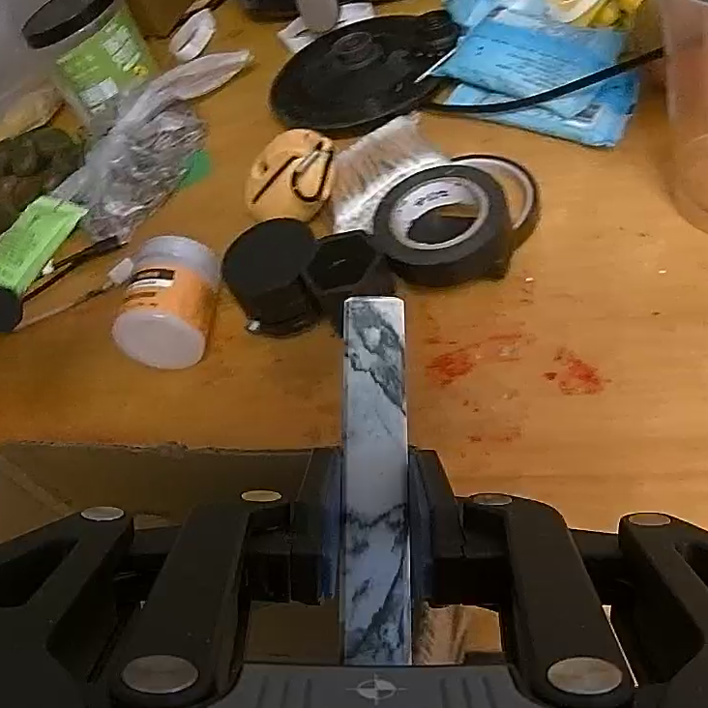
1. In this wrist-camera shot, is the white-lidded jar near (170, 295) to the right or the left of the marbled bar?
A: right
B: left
B
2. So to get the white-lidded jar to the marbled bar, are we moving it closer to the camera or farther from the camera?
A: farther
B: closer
B
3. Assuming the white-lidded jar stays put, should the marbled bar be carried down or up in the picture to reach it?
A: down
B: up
B
